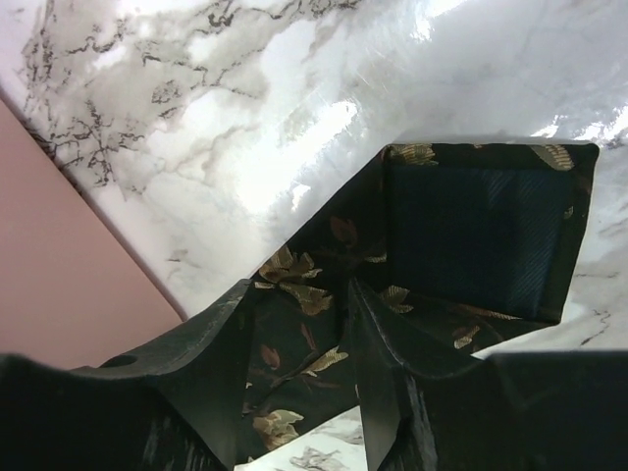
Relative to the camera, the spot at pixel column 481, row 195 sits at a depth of twelve centimetres.
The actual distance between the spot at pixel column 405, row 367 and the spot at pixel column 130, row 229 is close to sixteen centimetres.
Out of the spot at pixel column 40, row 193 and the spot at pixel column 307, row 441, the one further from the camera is the spot at pixel column 307, row 441.
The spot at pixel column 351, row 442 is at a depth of nineteen centimetres.
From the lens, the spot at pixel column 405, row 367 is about seven centimetres away.
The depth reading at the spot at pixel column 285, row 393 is eighteen centimetres.
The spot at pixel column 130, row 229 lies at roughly eighteen centimetres from the camera.
